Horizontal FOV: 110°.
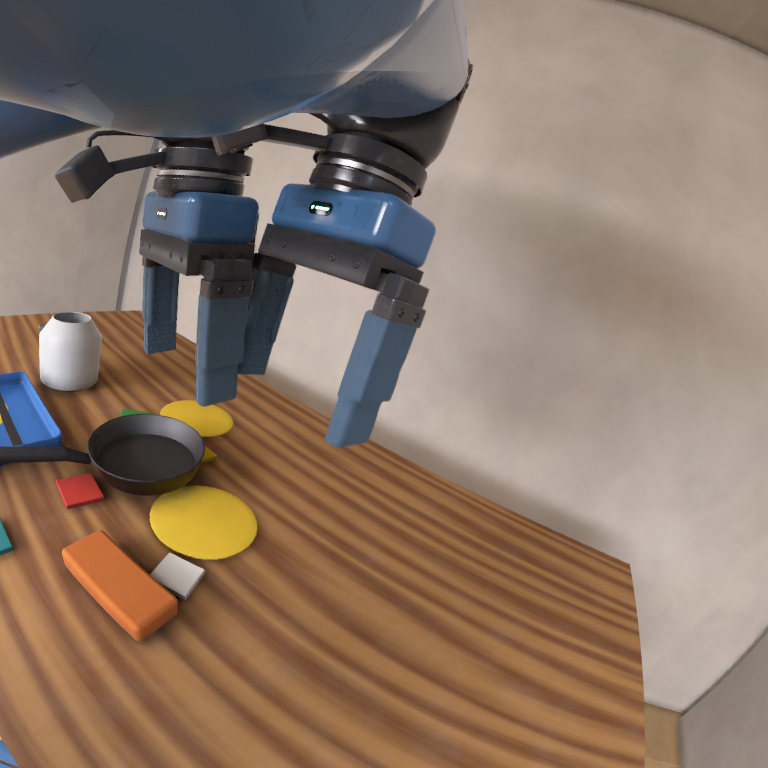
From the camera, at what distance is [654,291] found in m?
0.918

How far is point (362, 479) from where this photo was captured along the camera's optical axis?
0.692 meters

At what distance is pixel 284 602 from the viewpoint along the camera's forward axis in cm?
38.4

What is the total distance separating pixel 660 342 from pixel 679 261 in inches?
9.52

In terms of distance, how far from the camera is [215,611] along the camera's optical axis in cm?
33.8

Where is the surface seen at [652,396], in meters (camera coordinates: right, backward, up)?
(0.764, -0.957, -0.036)

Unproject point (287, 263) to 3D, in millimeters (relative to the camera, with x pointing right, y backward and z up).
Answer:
(-68, -265, 84)

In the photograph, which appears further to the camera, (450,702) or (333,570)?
(333,570)

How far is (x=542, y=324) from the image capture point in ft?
3.541

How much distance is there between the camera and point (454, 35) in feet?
0.259

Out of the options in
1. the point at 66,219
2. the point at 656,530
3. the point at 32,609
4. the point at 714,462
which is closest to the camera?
the point at 32,609

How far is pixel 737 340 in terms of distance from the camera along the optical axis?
814 millimetres

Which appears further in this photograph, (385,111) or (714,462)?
(714,462)

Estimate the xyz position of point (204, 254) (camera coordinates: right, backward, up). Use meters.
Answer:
(-0.106, -0.211, 0.077)

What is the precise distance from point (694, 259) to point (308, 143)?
1152 mm

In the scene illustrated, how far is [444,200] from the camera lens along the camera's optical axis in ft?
3.782

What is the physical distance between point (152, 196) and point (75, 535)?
14.90 inches

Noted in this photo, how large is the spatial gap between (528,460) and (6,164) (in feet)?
8.399

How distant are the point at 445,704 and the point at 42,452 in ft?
1.823

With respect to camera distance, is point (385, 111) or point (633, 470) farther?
point (633, 470)

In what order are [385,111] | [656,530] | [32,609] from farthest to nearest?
[656,530] > [32,609] > [385,111]

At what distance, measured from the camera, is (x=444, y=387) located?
4.063 ft

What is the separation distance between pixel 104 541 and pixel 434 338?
3.473ft
